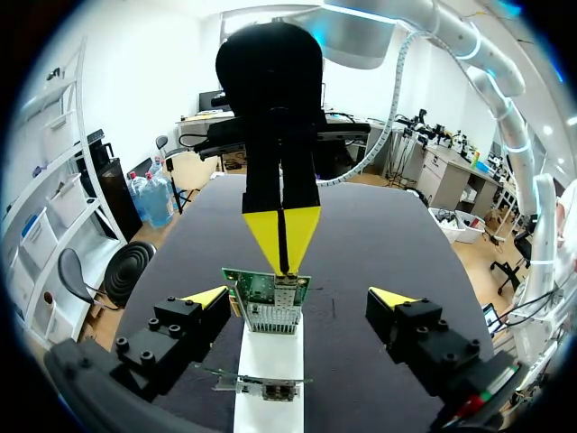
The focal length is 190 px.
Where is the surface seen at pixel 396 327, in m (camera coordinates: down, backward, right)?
(0.047, -0.066, 0.044)

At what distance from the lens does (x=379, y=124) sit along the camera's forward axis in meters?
2.117

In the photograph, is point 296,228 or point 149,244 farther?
point 149,244

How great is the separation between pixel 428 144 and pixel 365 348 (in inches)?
82.23

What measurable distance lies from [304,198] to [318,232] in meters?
0.281

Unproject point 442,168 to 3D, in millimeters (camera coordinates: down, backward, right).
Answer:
(-489, -1343, 1354)

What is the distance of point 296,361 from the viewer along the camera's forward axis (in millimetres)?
186

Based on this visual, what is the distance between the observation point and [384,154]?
2.475 m

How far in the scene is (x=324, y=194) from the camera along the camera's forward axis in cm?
51.0

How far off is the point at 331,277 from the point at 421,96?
3.003 metres

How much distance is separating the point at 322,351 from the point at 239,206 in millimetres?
361

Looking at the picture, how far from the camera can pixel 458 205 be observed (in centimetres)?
162.1

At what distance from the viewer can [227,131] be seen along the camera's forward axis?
0.421ft

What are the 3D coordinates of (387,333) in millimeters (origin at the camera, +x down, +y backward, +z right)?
(55, -73, 44)

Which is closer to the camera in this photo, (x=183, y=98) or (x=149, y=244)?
(x=149, y=244)

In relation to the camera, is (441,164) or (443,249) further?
(441,164)

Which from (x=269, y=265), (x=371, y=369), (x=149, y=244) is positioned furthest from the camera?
(x=149, y=244)

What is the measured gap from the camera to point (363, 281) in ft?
0.977

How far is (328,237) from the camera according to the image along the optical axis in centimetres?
38.0

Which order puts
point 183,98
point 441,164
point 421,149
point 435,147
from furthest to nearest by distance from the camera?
point 183,98
point 421,149
point 435,147
point 441,164

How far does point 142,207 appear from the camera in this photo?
1.324 meters

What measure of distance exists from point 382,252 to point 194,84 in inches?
128.52

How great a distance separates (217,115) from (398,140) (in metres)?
2.395
